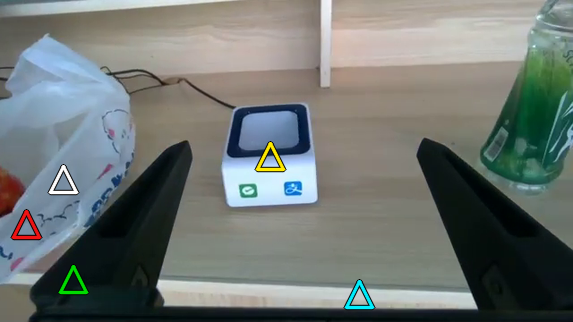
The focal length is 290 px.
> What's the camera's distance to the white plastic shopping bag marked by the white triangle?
293 millimeters
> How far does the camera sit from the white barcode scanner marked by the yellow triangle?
287 millimeters
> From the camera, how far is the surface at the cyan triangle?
235 millimeters
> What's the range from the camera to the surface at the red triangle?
254 millimeters
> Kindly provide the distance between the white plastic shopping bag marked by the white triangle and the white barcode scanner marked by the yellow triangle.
210 millimeters
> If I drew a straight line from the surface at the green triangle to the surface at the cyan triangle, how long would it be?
217 millimeters
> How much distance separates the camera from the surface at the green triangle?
63 millimeters
